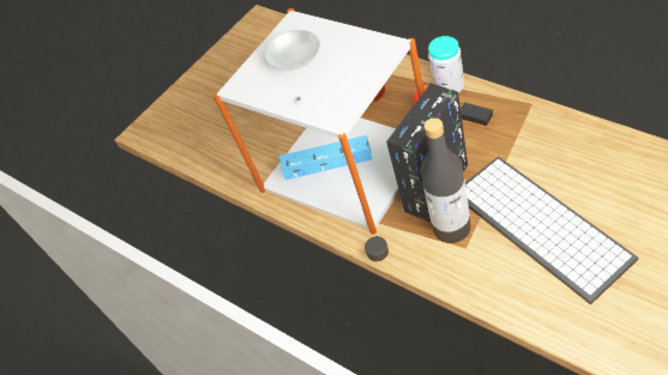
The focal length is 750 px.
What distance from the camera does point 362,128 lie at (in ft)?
5.484

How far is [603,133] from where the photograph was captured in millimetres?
1529

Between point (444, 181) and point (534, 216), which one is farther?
point (534, 216)

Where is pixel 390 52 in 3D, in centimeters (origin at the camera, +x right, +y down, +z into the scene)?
(10.4, -25.1, 138.8)

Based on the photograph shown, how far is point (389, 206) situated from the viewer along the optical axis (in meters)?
1.537

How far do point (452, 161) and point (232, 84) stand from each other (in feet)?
1.448

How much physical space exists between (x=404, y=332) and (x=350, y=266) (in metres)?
0.313

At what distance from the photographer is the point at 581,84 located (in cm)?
278.0

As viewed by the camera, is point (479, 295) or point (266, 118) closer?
point (479, 295)

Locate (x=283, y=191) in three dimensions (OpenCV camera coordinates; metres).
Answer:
(-0.106, 0.007, 1.611)

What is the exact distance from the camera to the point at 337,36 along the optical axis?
1.447 m

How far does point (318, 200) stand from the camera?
1574 mm

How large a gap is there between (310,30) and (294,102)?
0.660 ft

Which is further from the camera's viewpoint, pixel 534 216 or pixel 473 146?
pixel 473 146

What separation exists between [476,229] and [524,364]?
87.7 centimetres

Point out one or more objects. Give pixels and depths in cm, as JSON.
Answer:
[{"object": "cylinder", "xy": [377, 248], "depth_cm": 145.1}, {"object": "bowl", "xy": [293, 49], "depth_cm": 144.5}, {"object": "jar", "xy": [446, 64], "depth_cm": 161.0}, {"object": "bottle", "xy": [444, 187], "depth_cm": 131.3}]

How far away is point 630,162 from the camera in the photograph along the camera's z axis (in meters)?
1.470

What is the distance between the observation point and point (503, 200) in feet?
4.798
